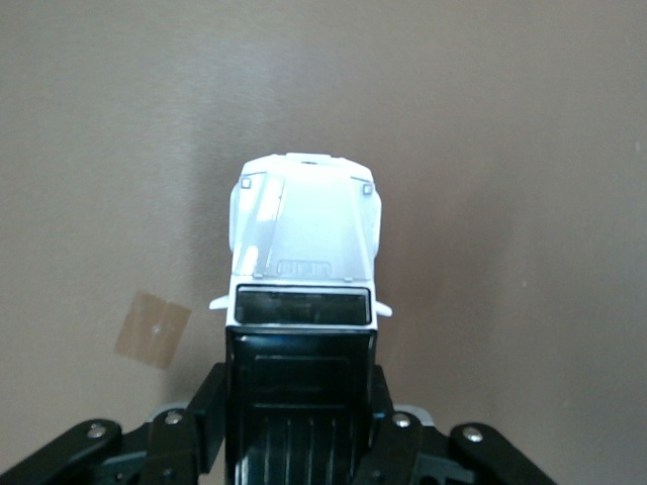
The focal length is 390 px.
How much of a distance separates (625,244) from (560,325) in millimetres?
45

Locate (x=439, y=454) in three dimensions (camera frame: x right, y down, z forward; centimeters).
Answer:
(3.1, 5.8, 10.6)

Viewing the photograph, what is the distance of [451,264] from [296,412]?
88 millimetres

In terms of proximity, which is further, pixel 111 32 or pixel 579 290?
pixel 579 290

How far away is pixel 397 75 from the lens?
6.03 inches

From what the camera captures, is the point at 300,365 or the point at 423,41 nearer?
the point at 300,365

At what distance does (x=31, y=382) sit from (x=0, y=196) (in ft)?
0.257

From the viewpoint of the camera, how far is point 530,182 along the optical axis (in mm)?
163

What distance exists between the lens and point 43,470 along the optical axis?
94 millimetres

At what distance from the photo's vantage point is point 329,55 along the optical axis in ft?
0.495

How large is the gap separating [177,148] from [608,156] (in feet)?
0.581

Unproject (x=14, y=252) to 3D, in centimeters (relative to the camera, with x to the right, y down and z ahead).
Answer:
(-12.5, 0.3, 15.6)

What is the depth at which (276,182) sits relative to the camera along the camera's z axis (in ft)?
0.419

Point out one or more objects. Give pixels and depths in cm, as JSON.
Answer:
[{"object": "white jeep toy", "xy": [303, 253], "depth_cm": 12.8}]

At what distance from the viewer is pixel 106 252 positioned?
0.517 ft

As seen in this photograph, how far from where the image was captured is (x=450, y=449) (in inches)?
4.28

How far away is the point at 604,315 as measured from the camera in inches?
6.82

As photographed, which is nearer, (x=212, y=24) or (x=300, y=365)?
(x=300, y=365)
